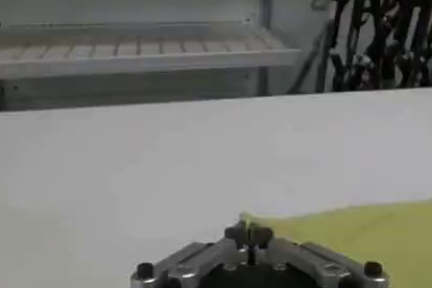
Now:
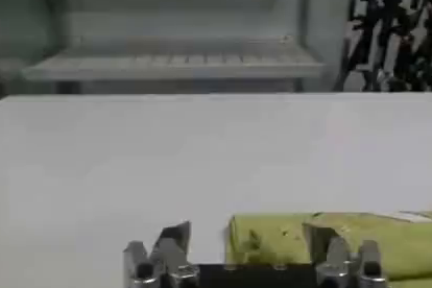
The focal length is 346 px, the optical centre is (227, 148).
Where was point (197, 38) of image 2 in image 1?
[145, 21]
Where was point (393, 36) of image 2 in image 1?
[368, 16]
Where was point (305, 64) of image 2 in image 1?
[277, 50]
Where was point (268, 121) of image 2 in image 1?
[279, 145]
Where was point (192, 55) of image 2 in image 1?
[144, 43]
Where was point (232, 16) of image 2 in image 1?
out of view
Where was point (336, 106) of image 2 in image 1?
[356, 114]
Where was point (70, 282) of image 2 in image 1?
out of view
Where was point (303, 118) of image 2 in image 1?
[323, 136]
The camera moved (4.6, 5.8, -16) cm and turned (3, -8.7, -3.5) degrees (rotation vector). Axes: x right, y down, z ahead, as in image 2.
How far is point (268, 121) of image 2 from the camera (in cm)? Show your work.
Match in image 1: (279, 145)
Lens distortion: small
With the camera's turn undone = (279, 145) rotated by (-3, 8.7, 3.5) degrees = (334, 168)
Parallax in x = 334 - 268 = 66 px
Pixels from centre = 334 - 227 = 107 px
Depth = (focal length * move right - pixels from centre * move ahead) / parallax = (346 * 4.6 - 107 * (-16)) / 66 = (1591.6 - (-1712)) / 66 = 3303.6 / 66 = 50.1 cm
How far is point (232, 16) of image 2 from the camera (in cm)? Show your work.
Match in image 1: out of view, so can't triangulate
Depth by eye: about 130.4 cm
